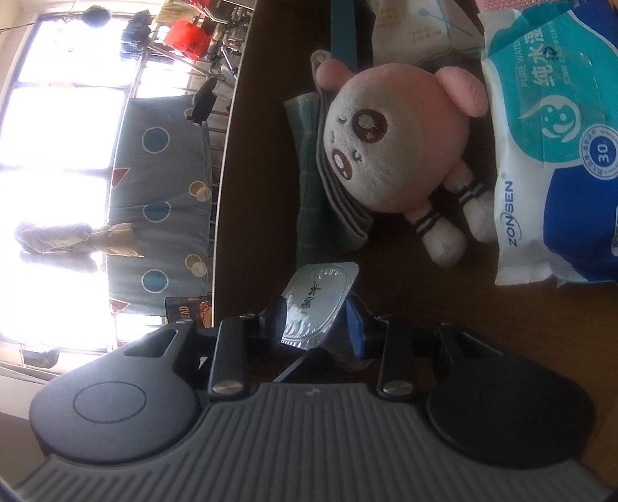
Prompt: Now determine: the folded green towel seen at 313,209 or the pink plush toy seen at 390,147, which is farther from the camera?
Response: folded green towel

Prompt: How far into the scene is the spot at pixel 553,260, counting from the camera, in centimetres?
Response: 9.4

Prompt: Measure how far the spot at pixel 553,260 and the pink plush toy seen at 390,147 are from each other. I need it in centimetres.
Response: 10.1

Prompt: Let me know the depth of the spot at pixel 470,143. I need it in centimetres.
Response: 15.1

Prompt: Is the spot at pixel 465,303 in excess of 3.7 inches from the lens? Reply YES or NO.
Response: YES

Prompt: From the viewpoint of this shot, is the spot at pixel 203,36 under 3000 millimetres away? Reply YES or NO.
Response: YES

